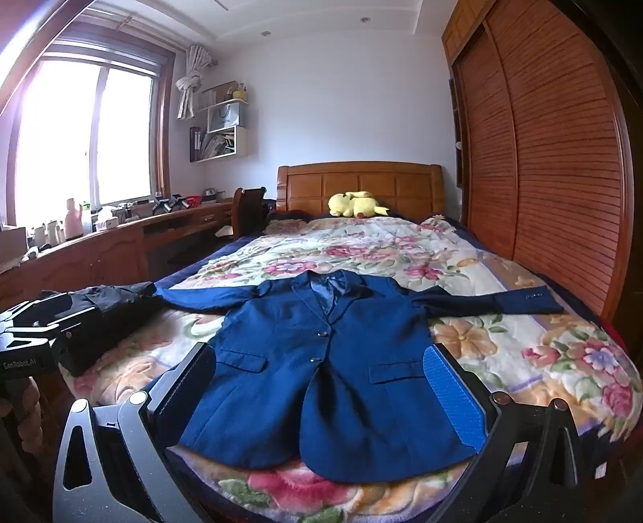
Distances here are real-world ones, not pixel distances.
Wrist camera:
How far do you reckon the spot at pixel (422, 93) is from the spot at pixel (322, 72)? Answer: About 0.9 meters.
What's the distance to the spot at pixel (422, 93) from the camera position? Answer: About 1.6 meters.
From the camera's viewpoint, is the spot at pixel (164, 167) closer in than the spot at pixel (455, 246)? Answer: No.
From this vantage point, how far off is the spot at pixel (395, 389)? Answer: About 0.3 meters.
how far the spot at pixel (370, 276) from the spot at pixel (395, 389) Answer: About 0.5 meters.
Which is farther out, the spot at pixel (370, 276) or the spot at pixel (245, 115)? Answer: The spot at pixel (245, 115).
